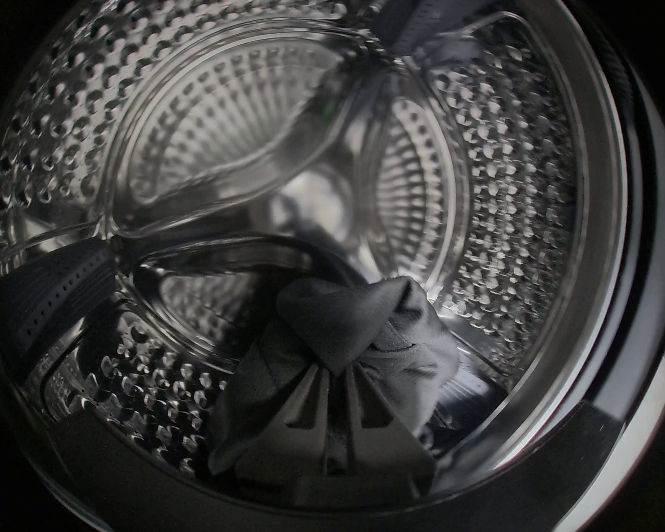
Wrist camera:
Q: Where along the depth axis is the point at (310, 271), counting from the camera? Answer in a sentence.
A: Relative to the camera, the point at (310, 271) sits at a depth of 7 in.
Q: Where along the depth axis is the point at (371, 135), counting from the camera? Answer in a sentence.
A: Relative to the camera, the point at (371, 135) sits at a depth of 7 in.
Q: Where along the depth axis is the point at (482, 216), counting from the camera? Answer in a sentence.
A: Relative to the camera, the point at (482, 216) sits at a depth of 9 in.
